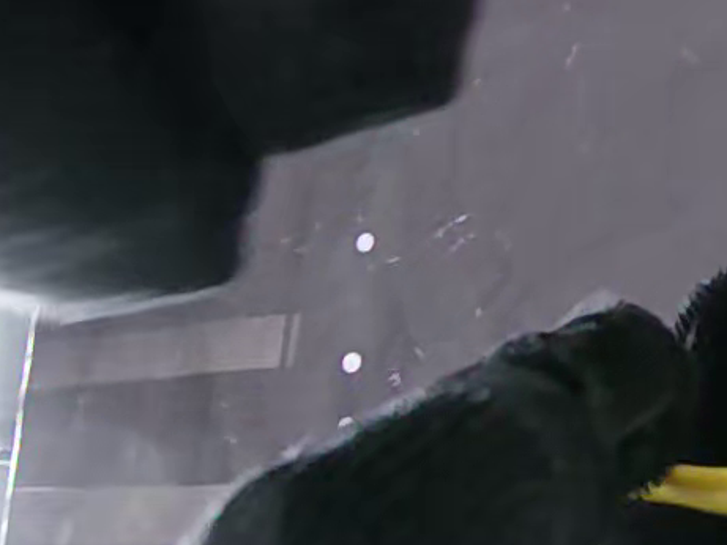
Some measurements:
In camera coordinates, the spot at (648, 249) has a depth of 26 inches.
The distance between the lens and the spot at (279, 435) is 32 inches.
The spot at (380, 355) lies at a distance from the spot at (470, 295) of about 4 inches.
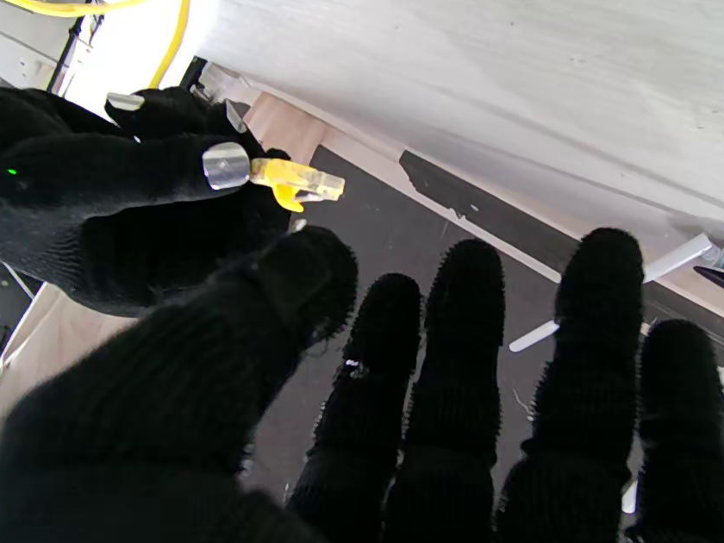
In camera coordinates, the spot at (356, 112) has a depth of 24 inches.
The distance between the lens and the spot at (380, 29) is 12 inches.
The spot at (197, 9) lies at a distance from the spot at (470, 179) of about 15 inches.
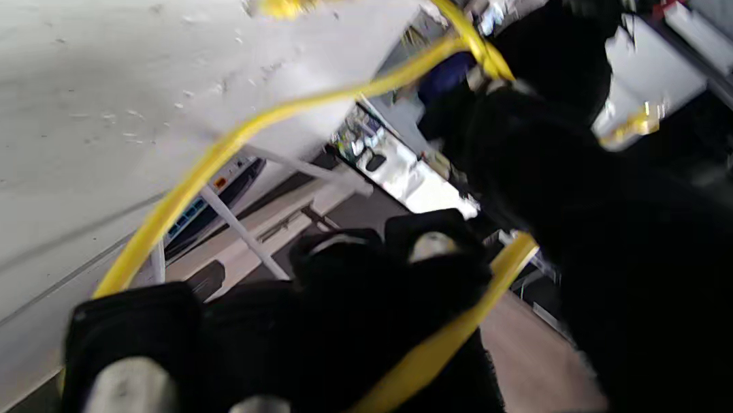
In camera coordinates, the spot at (273, 180) has a depth of 32 inches.
The distance between the lens and the spot at (140, 174) is 13 inches.
The spot at (77, 221) lies at a distance from the spot at (121, 10) of about 8 inches.
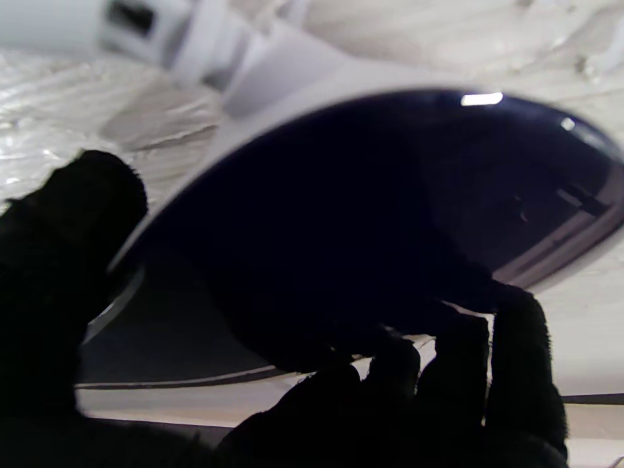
In camera coordinates, the spot at (449, 120) has a depth of 3 inches.
The distance between the lens and the spot at (209, 66) is 3 inches.
The spot at (124, 121) lies at a distance from the spot at (17, 188) of about 2 inches.
